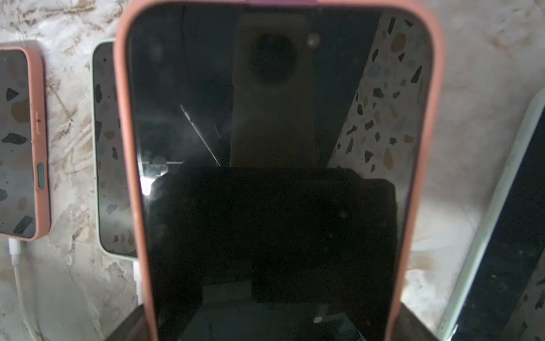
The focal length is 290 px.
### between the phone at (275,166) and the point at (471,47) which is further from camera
point at (471,47)

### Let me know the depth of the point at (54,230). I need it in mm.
247

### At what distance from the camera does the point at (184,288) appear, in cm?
8.5

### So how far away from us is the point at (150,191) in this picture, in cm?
7.6

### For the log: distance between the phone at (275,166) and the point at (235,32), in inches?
1.3

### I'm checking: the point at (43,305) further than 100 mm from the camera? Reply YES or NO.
YES

